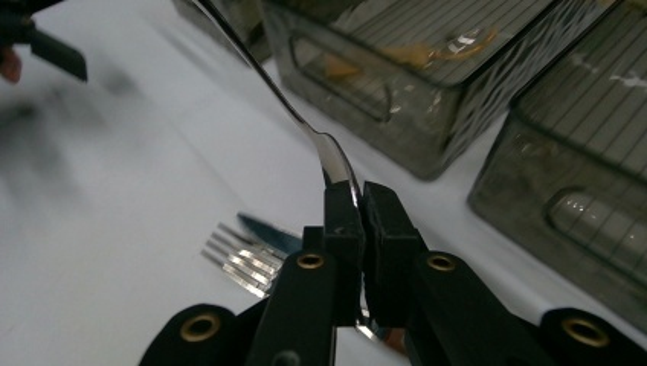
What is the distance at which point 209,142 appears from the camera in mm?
246

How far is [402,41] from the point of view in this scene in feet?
0.916

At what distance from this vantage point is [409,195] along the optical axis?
20.0 cm

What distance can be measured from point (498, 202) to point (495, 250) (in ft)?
0.095

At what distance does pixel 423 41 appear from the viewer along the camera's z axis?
0.276m

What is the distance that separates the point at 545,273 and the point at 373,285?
0.443ft

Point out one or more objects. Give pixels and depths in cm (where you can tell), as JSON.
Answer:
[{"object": "slim silver utensil", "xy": [330, 157]}, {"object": "knife blade", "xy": [269, 231], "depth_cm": 19.7}]

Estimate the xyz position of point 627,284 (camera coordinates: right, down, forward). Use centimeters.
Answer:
(12.7, 4.2, 13.6)

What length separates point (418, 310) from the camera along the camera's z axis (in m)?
0.068

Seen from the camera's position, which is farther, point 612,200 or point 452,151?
point 452,151

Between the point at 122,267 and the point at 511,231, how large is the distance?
0.731ft

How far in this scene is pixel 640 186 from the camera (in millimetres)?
109

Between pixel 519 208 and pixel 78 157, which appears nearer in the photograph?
pixel 519 208

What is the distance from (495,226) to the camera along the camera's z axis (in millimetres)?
180

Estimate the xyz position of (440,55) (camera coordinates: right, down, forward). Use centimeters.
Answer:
(9.4, -10.3, 26.4)

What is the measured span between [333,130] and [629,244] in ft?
0.550

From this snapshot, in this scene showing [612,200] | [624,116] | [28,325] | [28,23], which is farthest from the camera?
[28,23]

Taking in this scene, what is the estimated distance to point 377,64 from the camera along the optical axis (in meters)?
0.162
